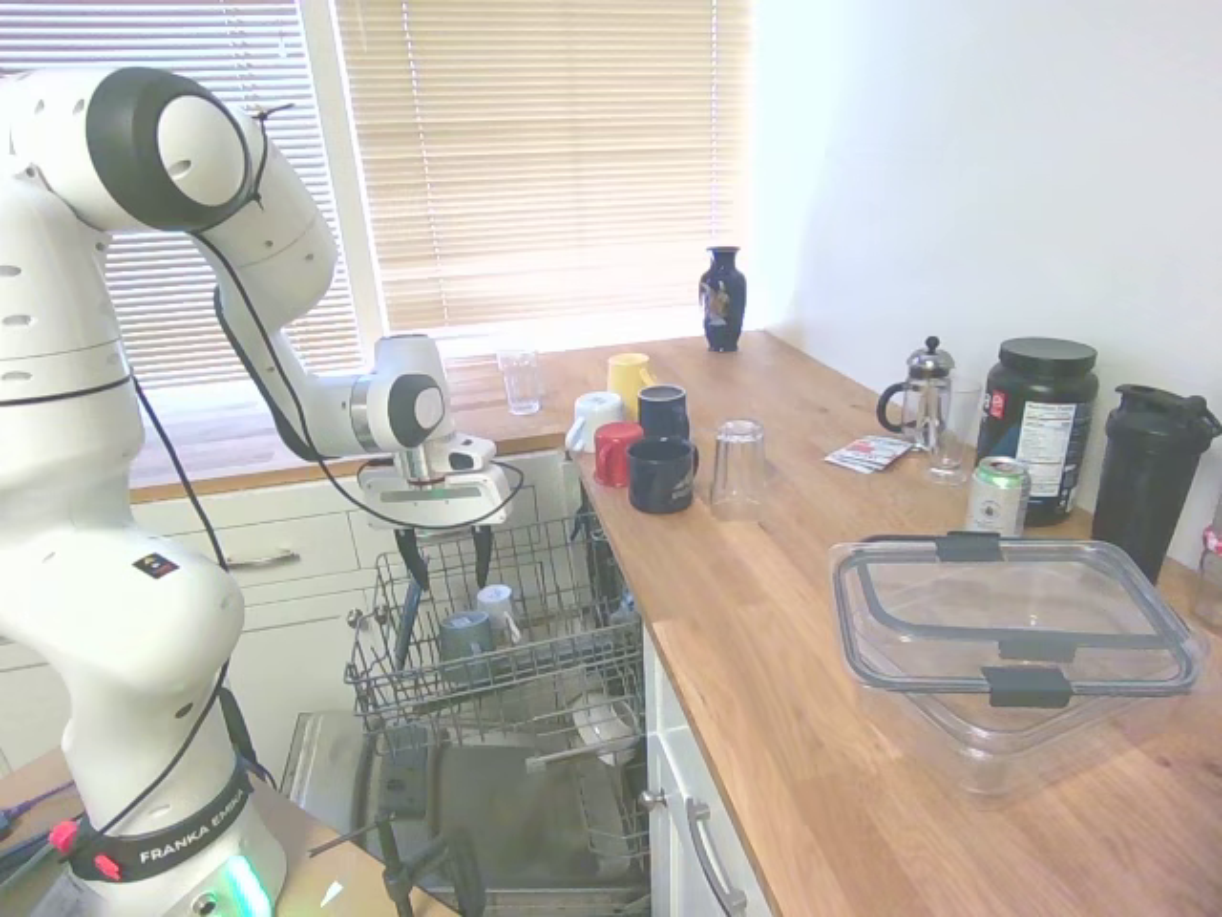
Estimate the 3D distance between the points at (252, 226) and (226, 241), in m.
0.026
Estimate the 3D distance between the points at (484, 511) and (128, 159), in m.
0.585
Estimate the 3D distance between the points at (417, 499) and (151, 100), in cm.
59.0
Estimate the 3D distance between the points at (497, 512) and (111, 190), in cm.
57.6
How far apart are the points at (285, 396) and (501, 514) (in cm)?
29.9
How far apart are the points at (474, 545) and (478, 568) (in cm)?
3.4
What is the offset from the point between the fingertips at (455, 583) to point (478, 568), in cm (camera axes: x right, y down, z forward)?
3.7, -2.5, -2.7
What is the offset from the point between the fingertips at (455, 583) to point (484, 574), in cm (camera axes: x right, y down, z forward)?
4.4, -1.7, -2.6
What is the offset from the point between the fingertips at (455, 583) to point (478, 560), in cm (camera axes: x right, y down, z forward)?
3.7, -3.6, -3.0
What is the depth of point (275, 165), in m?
0.636
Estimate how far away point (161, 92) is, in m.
0.481
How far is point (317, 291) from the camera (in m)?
0.706
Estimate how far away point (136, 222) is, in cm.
52.1
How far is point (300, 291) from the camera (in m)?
0.689
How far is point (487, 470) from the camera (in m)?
0.960
